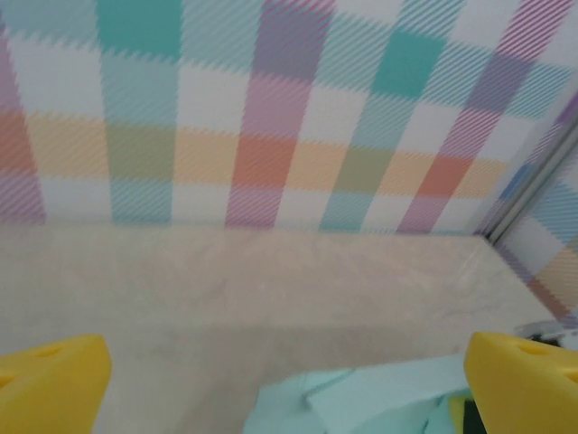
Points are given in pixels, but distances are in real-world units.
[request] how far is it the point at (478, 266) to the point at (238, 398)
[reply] About 0.527 m.
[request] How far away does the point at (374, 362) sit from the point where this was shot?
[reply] About 0.462 m.
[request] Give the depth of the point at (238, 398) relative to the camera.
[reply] About 0.387 m.
